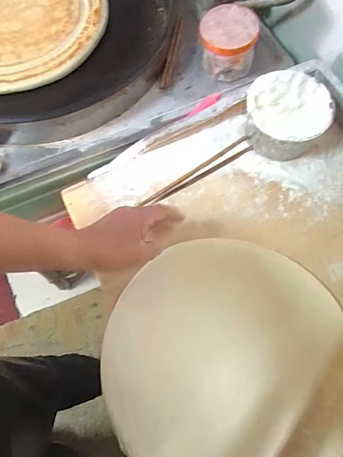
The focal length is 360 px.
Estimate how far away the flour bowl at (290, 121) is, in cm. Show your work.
Endpoints: (290, 69), (290, 160)
Real size ≈ 14.8 cm
Size in pixels = 160 − 69 = 91 px
Distance from the camera = focal length × real size / size in pixels = 360 × 14.8 / 91 = 58.5 cm
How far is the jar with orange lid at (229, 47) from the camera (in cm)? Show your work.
Endpoints: (229, 3), (229, 82)
Real size ≈ 13.9 cm
Size in pixels = 82 − 3 = 79 px
Distance from the camera = focal length × real size / size in pixels = 360 × 13.9 / 79 = 63.3 cm
